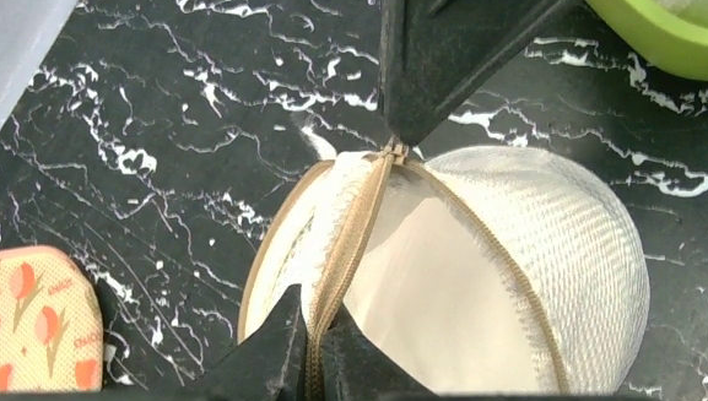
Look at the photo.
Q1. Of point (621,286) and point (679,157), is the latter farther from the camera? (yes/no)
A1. Yes.

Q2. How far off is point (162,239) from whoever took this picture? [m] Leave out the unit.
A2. 0.414

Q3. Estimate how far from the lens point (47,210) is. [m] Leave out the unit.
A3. 0.460

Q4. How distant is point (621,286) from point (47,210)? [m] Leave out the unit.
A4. 0.456

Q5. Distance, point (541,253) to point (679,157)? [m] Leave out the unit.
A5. 0.198

